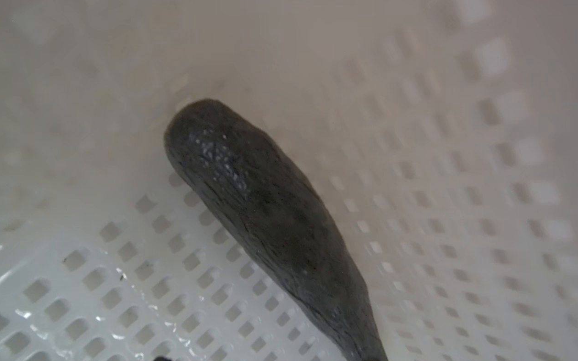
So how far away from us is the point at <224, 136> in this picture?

0.099 metres

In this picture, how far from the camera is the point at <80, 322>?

0.108 metres

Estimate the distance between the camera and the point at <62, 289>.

0.105 metres

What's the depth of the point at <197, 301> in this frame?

0.125 metres

